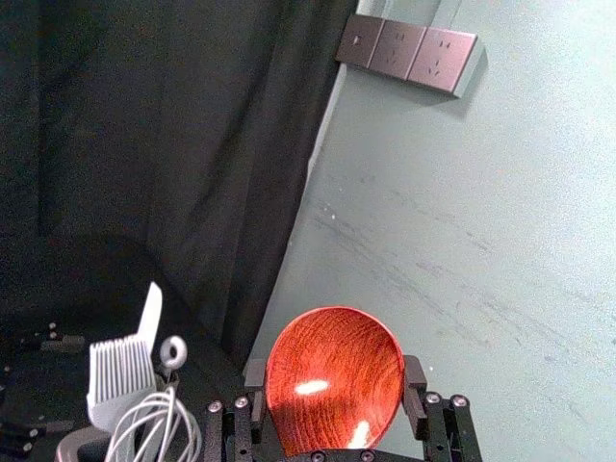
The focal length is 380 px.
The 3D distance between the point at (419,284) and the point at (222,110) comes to 19.4 in.
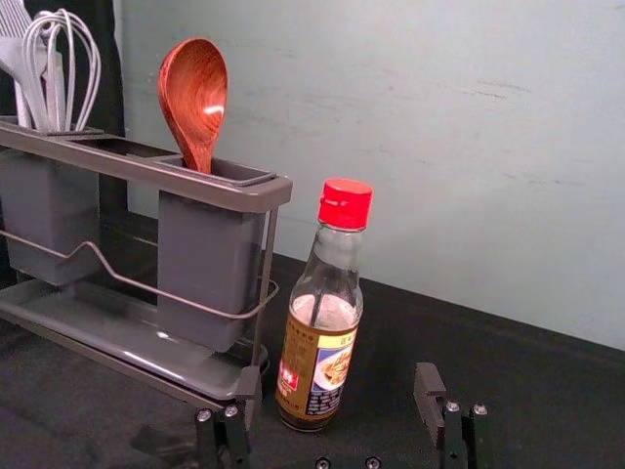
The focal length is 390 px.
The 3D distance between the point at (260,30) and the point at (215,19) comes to 4.0 in.
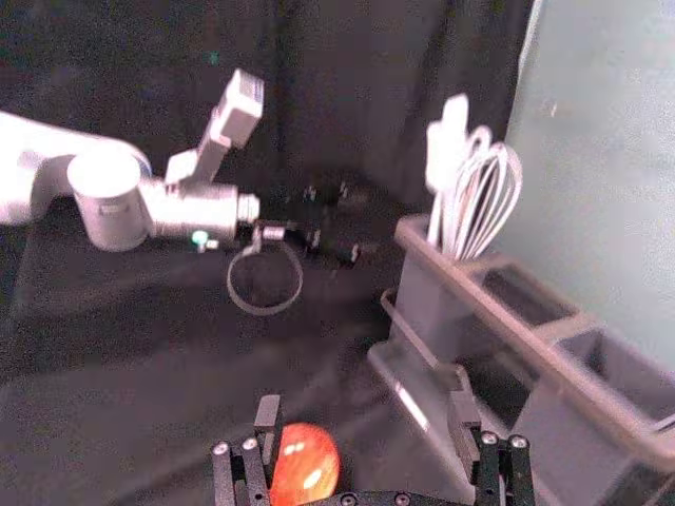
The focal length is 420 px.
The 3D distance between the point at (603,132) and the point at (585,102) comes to 2.6 in.
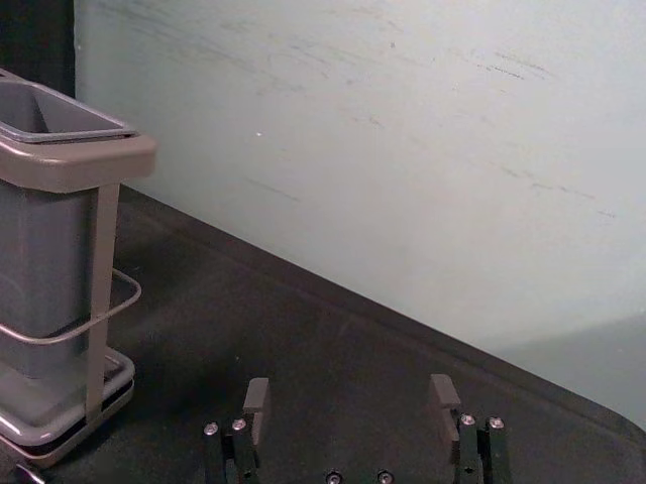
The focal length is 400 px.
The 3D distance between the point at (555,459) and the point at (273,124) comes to 24.1 in.
